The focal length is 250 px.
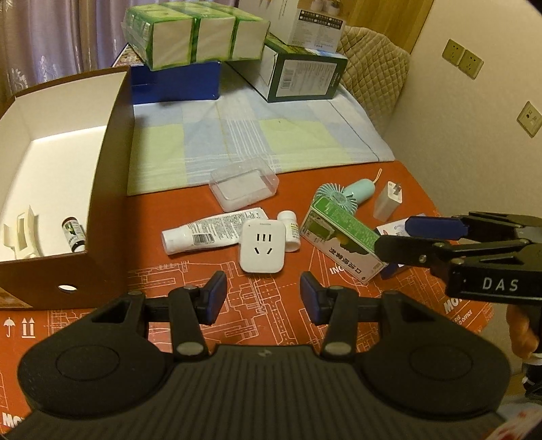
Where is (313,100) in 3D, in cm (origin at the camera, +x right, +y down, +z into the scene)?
(11.9, -28.1, 57.1)

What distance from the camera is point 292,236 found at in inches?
11.58

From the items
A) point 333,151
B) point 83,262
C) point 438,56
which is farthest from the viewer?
point 438,56

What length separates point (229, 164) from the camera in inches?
14.92

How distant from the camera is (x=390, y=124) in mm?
976

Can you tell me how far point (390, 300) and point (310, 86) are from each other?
22.11 inches

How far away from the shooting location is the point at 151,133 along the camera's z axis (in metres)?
0.392

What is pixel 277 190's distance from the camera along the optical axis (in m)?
0.373

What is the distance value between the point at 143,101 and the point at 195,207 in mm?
295

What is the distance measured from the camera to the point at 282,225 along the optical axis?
26.9cm

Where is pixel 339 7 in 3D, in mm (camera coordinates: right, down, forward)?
(163, -451, 394)

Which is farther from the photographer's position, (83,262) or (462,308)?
(462,308)

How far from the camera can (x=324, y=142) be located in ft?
1.531

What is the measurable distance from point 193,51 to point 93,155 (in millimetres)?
254

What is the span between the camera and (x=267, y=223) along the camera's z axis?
0.266 meters

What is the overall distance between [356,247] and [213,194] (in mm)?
199

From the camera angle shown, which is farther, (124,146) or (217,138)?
(217,138)

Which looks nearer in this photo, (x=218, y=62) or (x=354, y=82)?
(x=218, y=62)

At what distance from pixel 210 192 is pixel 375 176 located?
304 mm

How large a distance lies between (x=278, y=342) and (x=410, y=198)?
0.366 m

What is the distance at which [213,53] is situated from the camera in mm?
404

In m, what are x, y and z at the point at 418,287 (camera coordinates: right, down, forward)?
(0.225, 0.107, 0.310)

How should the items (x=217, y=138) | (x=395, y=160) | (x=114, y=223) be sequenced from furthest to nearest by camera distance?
(x=395, y=160) > (x=217, y=138) > (x=114, y=223)
